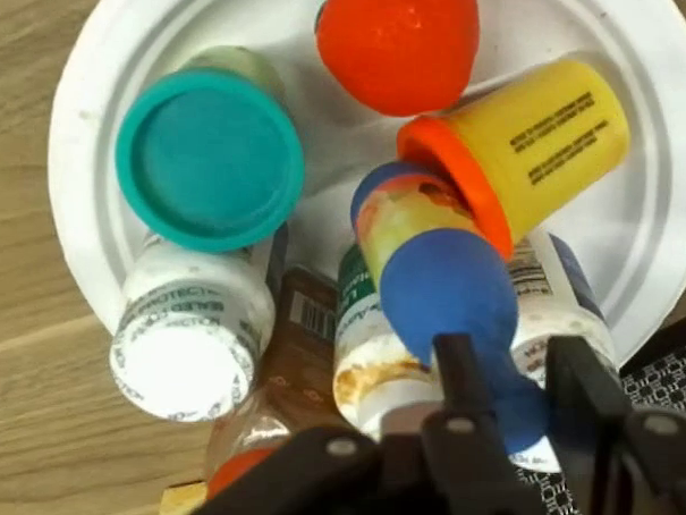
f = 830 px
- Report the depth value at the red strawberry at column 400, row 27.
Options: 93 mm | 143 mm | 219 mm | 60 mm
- 219 mm
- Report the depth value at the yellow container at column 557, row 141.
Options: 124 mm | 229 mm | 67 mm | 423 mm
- 229 mm
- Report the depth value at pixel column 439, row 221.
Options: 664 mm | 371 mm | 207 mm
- 207 mm
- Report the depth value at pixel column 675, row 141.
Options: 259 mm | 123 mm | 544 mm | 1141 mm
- 259 mm
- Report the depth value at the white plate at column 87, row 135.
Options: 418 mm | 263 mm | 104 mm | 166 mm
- 263 mm
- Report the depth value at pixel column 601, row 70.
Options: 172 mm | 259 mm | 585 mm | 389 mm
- 259 mm
